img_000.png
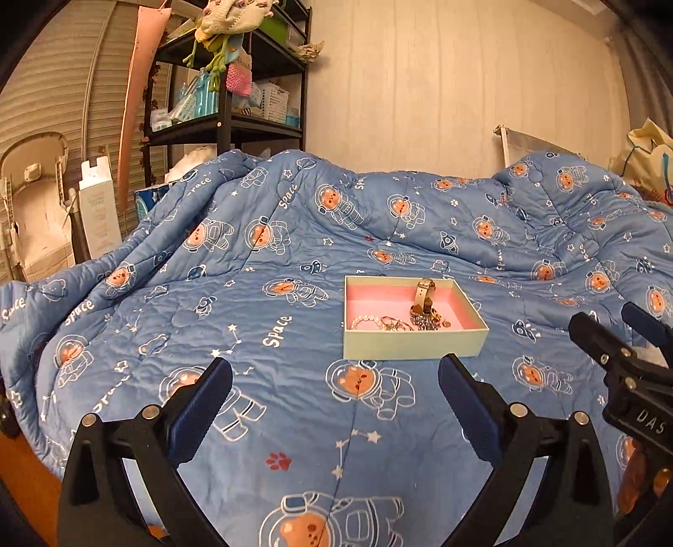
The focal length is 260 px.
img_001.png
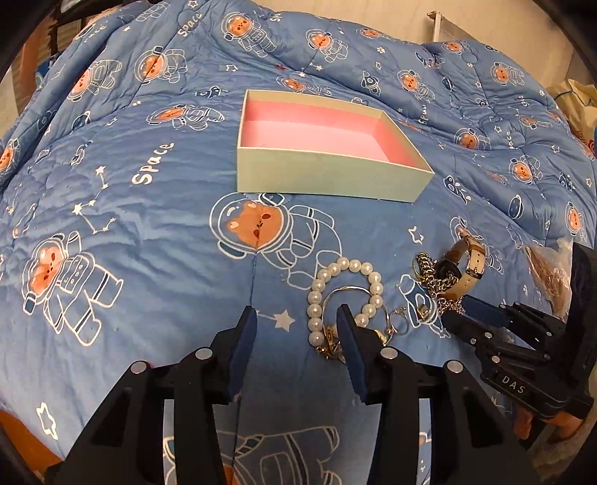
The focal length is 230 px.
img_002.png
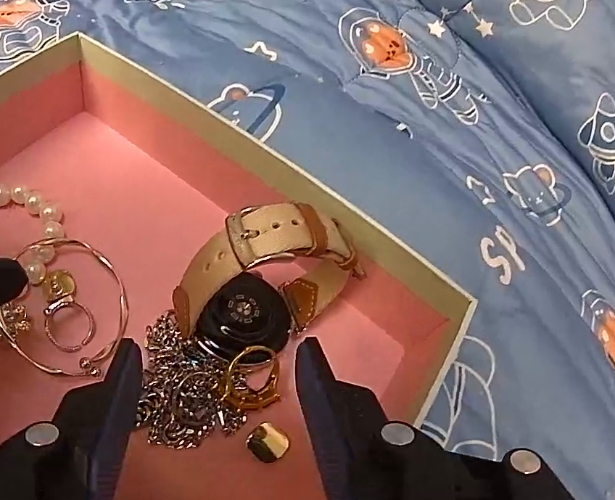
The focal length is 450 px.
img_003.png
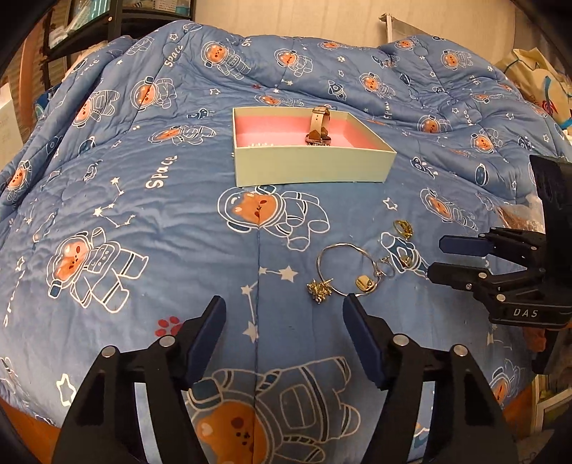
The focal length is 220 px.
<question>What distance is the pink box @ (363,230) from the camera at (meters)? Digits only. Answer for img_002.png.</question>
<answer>0.154</answer>
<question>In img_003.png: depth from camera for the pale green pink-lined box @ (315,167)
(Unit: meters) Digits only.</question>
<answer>0.234</answer>
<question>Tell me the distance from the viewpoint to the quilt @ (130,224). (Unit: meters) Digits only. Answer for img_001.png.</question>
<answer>0.148</answer>
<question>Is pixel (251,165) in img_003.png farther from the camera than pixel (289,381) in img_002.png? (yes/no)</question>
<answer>yes</answer>
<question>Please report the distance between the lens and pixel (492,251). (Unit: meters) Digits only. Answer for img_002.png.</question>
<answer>0.202</answer>
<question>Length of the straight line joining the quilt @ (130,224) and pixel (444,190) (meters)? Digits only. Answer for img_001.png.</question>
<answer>0.381</answer>
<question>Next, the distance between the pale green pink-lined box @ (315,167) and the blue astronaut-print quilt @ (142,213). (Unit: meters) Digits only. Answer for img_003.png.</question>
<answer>0.190</answer>
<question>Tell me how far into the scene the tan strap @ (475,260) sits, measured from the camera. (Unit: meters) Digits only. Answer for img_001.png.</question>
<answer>0.145</answer>
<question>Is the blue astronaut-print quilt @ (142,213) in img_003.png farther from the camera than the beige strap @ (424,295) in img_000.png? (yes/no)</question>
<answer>no</answer>
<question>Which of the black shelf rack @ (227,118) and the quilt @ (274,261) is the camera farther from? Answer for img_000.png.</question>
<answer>black shelf rack</answer>
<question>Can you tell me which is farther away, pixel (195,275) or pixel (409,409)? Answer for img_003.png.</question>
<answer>pixel (195,275)</answer>
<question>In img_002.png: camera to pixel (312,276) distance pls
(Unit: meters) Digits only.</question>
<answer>0.165</answer>
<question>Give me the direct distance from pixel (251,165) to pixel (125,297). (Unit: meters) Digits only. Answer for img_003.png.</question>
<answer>0.169</answer>
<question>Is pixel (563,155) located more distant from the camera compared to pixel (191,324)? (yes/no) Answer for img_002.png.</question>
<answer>yes</answer>
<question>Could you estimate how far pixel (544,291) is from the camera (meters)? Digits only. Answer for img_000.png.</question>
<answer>0.465</answer>
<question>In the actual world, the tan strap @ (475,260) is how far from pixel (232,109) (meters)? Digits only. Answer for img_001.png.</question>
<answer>0.353</answer>
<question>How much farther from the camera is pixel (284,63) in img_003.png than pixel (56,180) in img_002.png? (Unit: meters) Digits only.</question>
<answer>0.253</answer>
